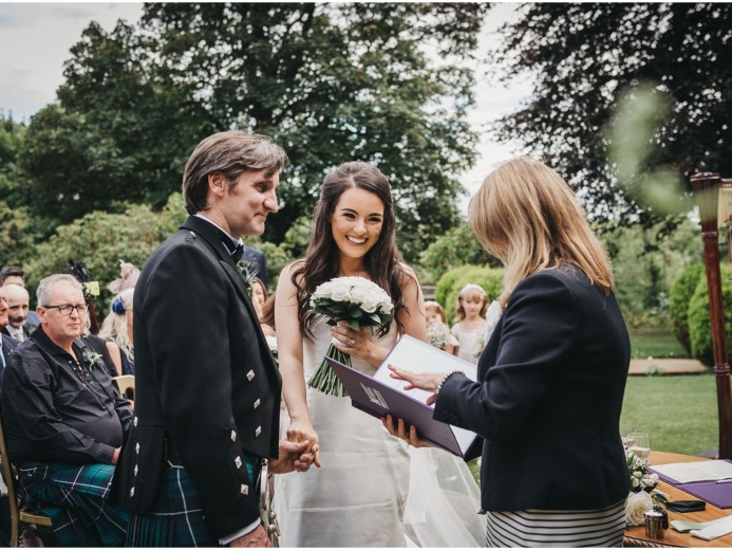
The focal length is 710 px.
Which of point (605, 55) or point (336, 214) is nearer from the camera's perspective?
point (336, 214)

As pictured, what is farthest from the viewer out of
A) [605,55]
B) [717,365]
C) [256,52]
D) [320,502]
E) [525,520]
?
[256,52]

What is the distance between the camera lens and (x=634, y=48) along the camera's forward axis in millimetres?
11839

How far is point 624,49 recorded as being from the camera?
39.2 feet

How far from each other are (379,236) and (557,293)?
153 centimetres

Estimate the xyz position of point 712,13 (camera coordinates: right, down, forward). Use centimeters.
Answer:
(550, -415, 1120)

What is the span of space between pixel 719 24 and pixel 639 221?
3.31 m

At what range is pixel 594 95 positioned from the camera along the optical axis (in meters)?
12.1

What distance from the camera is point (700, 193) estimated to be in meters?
4.98

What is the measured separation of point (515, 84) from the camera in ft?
42.8

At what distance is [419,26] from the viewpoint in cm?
1864

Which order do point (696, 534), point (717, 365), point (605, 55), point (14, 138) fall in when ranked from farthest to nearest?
point (14, 138) → point (605, 55) → point (717, 365) → point (696, 534)

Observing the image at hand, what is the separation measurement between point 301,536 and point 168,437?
124cm

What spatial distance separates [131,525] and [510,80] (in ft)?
39.7

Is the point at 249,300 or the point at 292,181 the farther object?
the point at 292,181

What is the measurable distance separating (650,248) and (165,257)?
42.4ft

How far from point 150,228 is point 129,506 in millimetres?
14253

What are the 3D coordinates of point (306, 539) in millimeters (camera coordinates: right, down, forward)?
(-260, 1165, 3152)

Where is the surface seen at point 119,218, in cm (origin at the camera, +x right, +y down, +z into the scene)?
(-542, -124, 1586)

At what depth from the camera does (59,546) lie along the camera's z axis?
166 inches

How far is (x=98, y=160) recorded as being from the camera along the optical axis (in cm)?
1822

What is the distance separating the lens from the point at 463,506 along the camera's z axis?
16.0ft
